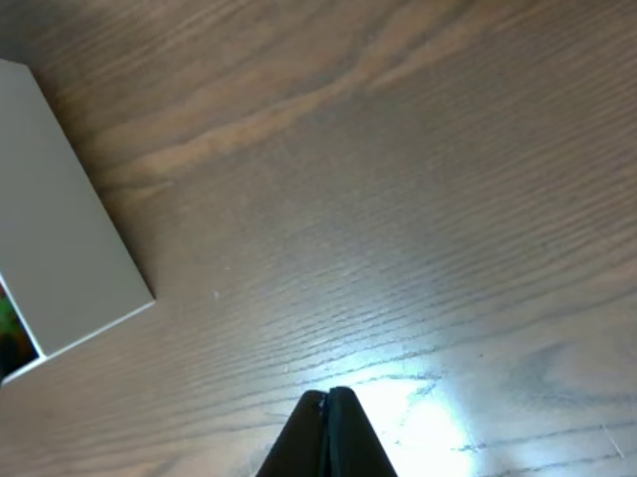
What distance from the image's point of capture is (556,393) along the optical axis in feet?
0.94

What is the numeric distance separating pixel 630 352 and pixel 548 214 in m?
0.09

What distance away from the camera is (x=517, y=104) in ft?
0.89

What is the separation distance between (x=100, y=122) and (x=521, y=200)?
272mm

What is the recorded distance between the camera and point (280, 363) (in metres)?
0.32

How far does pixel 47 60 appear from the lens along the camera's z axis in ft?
1.08

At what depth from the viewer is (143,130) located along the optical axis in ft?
1.06

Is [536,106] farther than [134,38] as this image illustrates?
No

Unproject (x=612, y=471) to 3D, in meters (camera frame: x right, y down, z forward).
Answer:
(0.177, 0.141, 0.286)

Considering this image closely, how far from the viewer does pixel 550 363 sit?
0.29 m

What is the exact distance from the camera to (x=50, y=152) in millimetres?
311

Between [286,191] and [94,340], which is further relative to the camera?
[94,340]

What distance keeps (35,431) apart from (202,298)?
18.7 cm

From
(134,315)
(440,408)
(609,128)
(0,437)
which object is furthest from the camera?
(0,437)

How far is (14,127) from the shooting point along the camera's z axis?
29.2cm

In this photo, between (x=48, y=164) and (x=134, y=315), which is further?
(x=134, y=315)

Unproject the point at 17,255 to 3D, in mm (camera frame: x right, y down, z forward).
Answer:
(-157, 9, 256)

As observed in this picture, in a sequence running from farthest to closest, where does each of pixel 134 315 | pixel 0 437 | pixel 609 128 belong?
pixel 0 437 > pixel 134 315 > pixel 609 128

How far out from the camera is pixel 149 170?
325 mm

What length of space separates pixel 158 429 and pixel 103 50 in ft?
0.87

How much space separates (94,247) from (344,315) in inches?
6.48

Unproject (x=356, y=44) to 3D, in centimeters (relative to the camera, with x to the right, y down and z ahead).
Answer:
(2.2, -11.3, 28.5)

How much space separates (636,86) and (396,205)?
0.462 feet
